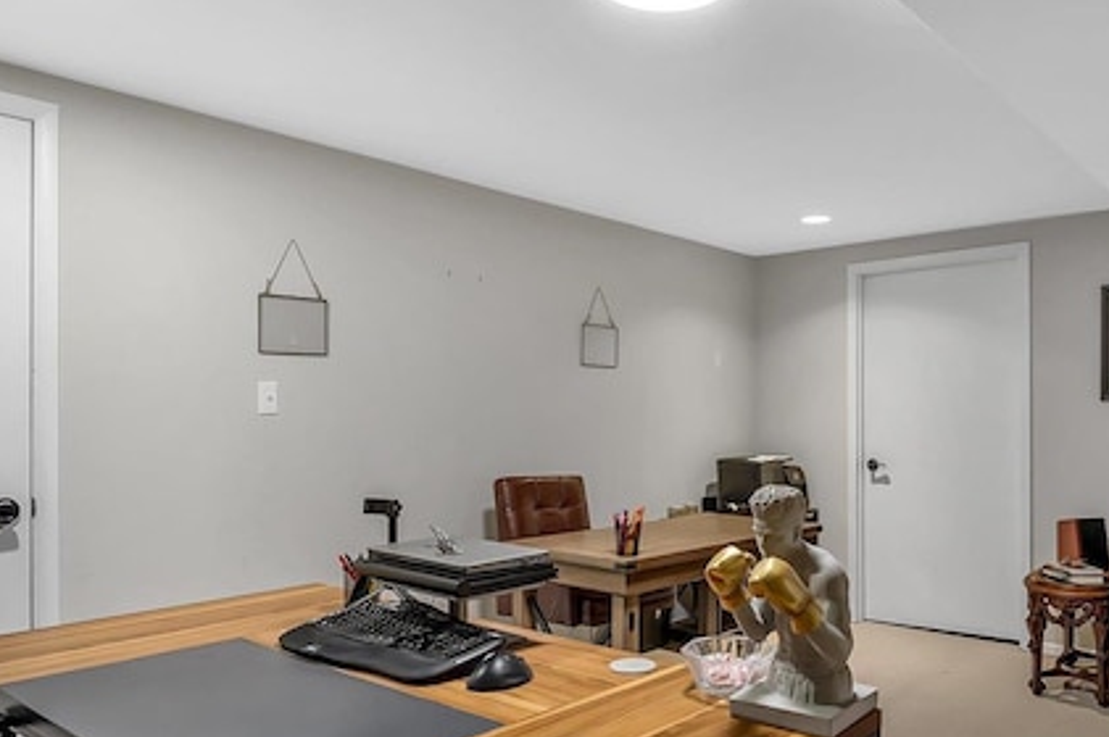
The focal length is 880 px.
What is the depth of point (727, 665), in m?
1.450
